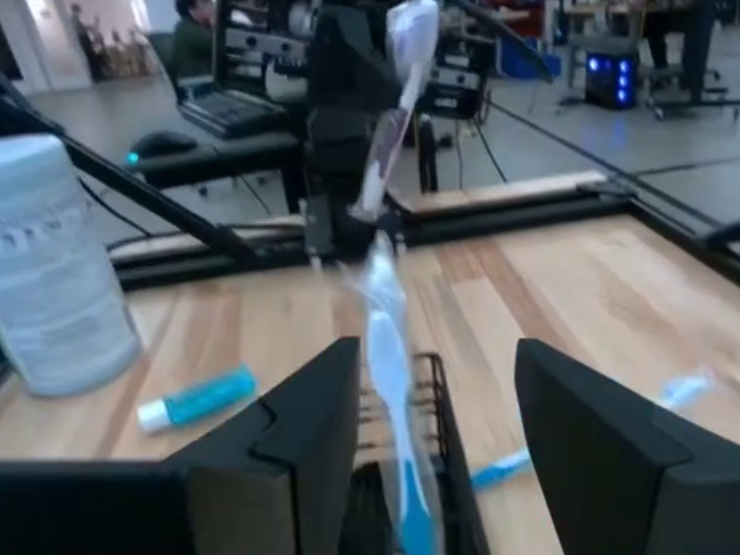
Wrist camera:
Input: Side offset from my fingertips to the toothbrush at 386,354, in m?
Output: Close to 0.012 m to the left.
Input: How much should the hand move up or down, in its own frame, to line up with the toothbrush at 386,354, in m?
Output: It's 0.035 m down.
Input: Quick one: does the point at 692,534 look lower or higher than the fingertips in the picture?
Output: In the picture, the point at 692,534 appears lower than the fingertips.
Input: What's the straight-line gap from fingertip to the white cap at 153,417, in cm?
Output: 36.9 cm from the fingertips.
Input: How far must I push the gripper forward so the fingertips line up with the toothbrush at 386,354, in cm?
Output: About 6.3 cm along the axis.
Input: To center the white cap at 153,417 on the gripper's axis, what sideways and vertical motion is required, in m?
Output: Move the gripper 0.197 m to the left and 0.196 m down.
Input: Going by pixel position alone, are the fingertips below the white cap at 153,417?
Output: No.
